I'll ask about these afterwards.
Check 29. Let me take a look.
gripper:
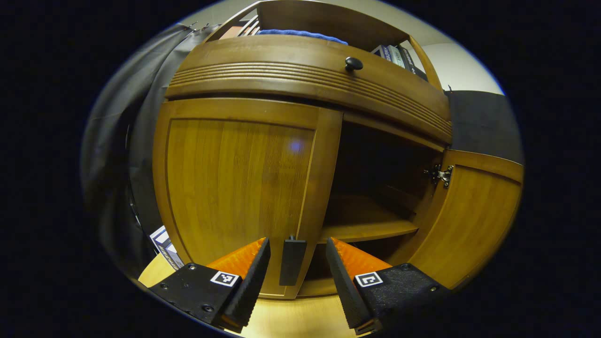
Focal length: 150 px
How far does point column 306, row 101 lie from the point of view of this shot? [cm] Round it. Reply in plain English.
About 16 cm.
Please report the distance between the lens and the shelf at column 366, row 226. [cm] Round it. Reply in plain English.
Roughly 28 cm from the viewpoint.
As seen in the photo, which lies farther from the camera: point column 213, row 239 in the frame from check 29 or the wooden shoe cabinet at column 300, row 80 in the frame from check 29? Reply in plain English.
Point column 213, row 239 in the frame from check 29 is the farther one.
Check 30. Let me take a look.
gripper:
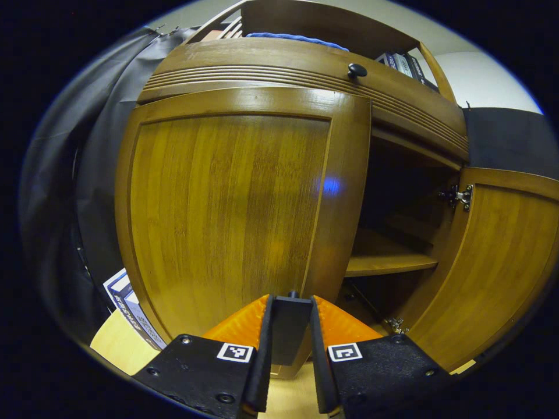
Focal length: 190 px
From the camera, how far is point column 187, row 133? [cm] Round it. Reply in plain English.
It's 16 cm away.
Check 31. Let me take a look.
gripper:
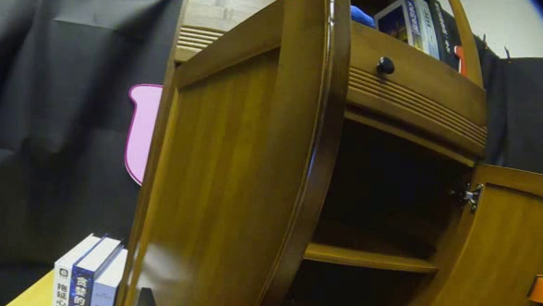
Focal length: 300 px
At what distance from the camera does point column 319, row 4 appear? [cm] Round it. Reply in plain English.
Depth: 12 cm.
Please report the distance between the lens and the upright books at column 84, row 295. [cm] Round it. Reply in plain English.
About 31 cm.
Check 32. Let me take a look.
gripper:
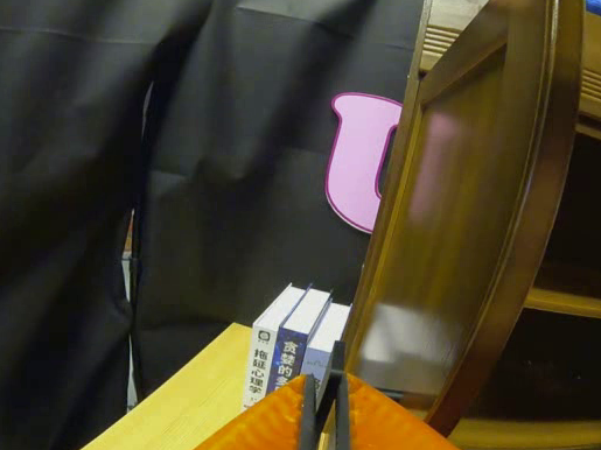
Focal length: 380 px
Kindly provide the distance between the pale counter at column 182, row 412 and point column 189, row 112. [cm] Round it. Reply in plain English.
It's about 55 cm.
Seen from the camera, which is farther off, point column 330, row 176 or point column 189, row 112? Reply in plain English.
My answer is point column 330, row 176.
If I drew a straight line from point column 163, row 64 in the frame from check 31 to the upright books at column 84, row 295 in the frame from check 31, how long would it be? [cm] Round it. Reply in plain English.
I get 60 cm.
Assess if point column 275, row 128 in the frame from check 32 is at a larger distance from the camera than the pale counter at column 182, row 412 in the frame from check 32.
yes
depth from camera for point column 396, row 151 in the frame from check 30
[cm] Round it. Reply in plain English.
Around 23 cm.
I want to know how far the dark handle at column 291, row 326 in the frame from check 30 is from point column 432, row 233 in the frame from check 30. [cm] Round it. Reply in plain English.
Around 34 cm, point to point.
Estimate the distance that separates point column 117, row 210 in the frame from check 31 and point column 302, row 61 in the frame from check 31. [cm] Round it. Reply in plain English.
My estimate is 68 cm.
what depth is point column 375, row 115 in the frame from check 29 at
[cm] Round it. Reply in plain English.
17 cm from the camera.
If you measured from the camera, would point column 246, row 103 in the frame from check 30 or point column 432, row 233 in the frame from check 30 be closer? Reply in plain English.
Point column 246, row 103 in the frame from check 30.
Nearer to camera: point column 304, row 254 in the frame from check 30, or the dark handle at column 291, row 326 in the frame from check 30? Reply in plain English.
Going with the dark handle at column 291, row 326 in the frame from check 30.
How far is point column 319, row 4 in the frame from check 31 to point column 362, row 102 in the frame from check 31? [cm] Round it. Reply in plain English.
Straight line: 27 cm.
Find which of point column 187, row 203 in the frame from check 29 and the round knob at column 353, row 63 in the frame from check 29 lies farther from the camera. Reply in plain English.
Point column 187, row 203 in the frame from check 29 is more distant.
